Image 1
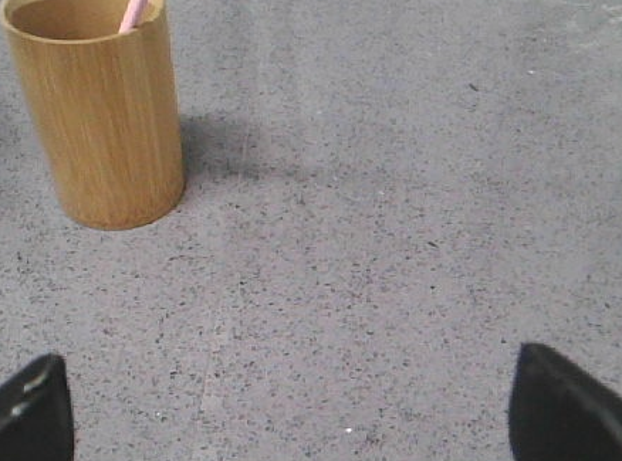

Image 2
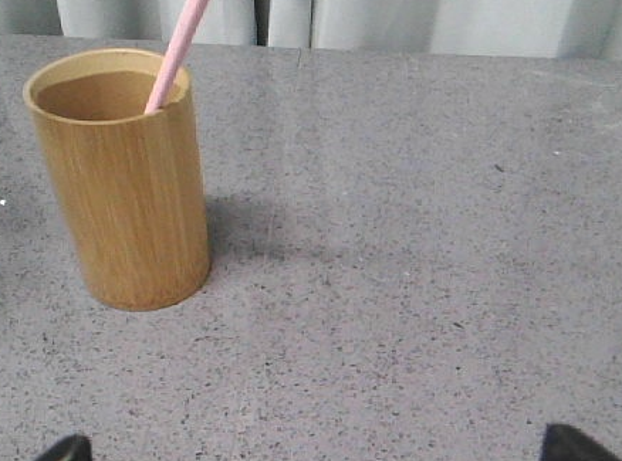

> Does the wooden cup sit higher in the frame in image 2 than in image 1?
No
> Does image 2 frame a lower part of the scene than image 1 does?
No
